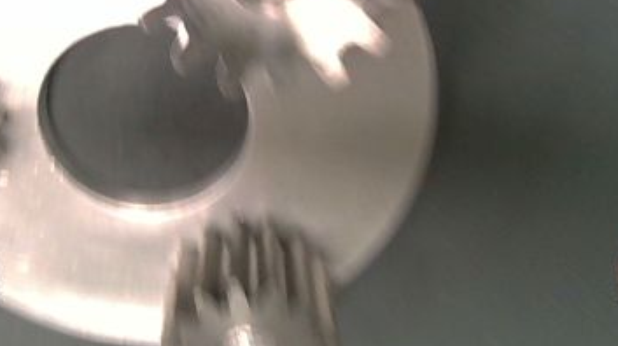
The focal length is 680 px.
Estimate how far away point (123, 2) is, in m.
0.15
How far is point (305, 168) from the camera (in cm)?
16.2
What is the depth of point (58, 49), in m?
0.15
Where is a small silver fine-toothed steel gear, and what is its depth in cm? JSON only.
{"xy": [251, 332], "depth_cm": 14.8}
